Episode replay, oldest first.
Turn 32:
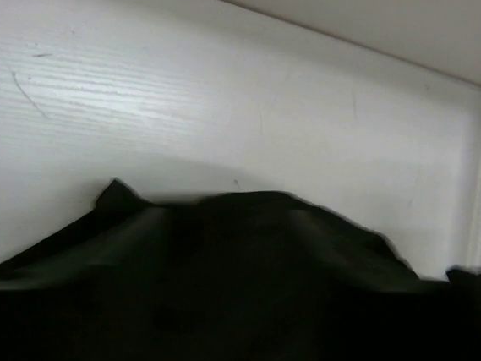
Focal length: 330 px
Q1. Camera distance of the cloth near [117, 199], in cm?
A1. 27.8 cm

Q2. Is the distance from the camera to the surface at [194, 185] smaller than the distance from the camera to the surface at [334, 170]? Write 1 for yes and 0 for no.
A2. 1

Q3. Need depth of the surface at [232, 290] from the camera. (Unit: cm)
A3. 31.1 cm

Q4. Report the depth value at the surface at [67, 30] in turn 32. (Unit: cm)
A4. 25.6 cm

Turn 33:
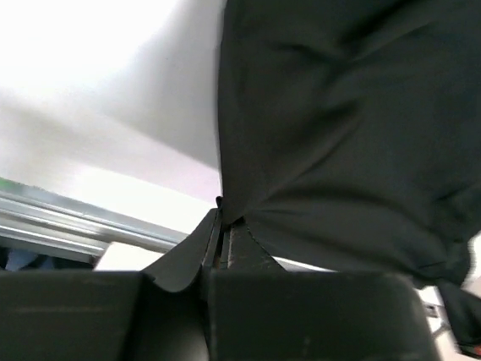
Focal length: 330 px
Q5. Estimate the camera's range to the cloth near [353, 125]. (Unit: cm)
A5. 29.8 cm

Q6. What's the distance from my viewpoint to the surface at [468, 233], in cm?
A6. 44.0 cm

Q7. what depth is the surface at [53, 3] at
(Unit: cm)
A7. 19.0 cm

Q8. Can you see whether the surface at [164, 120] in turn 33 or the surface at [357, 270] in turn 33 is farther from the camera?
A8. the surface at [357, 270] in turn 33

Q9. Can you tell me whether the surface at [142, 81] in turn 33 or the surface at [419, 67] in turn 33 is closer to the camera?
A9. the surface at [142, 81] in turn 33

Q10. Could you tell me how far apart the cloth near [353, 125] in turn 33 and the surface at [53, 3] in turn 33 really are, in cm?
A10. 24.3 cm

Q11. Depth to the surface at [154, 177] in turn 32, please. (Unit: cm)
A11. 29.6 cm

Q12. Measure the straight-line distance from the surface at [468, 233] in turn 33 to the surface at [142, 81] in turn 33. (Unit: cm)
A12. 45.0 cm

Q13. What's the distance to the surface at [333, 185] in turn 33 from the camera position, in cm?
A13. 32.8 cm

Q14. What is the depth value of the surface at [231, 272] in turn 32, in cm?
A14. 31.0 cm

